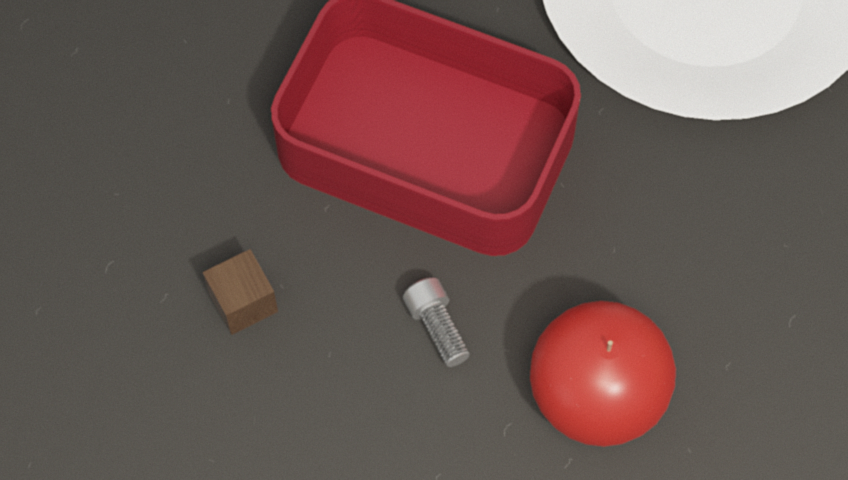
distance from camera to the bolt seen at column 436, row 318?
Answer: 106.8 centimeters or so.
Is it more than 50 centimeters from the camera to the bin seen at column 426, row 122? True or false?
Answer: true
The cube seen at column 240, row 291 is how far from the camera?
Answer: Depth: 106.2 centimeters.
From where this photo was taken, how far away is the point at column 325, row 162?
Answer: 108.3 centimeters from the camera.
